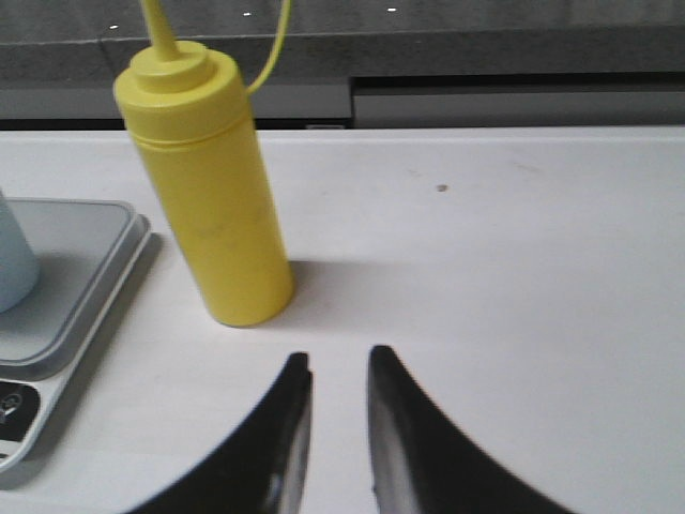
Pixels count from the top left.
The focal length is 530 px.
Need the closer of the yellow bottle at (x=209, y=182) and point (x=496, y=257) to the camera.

The yellow bottle at (x=209, y=182)

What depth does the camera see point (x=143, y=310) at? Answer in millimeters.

~371 mm

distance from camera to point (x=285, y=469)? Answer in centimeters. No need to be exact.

~7 cm

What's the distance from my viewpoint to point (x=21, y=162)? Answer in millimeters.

~530 mm

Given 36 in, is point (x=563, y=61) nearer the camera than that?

Yes

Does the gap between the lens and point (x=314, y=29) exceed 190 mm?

Yes

